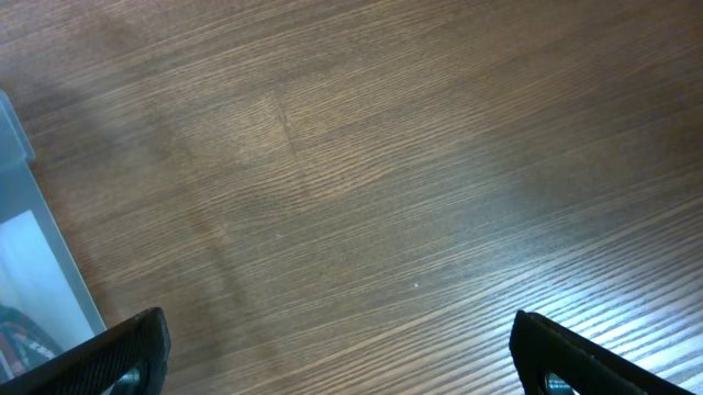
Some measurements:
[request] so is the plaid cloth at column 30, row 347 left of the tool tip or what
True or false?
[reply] true
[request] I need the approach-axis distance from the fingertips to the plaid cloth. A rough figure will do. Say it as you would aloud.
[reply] thirteen centimetres
